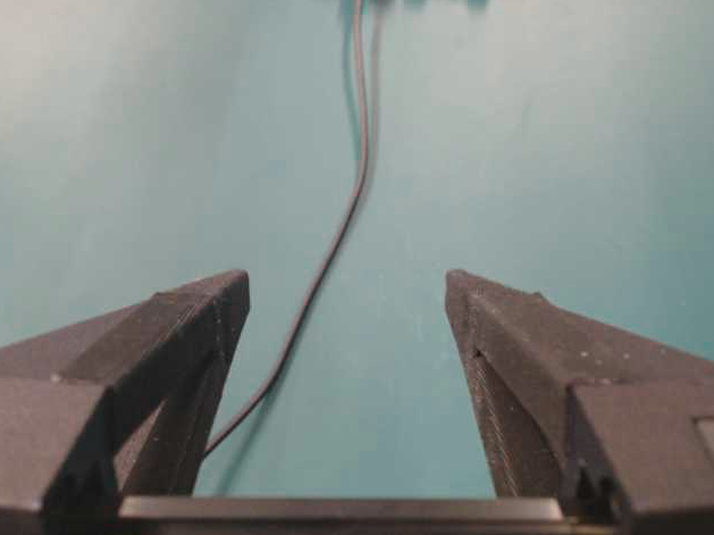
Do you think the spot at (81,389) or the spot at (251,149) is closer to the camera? the spot at (81,389)
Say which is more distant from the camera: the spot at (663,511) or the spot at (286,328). the spot at (286,328)
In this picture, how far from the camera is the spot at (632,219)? 36.2 cm
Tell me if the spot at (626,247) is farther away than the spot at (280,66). nope
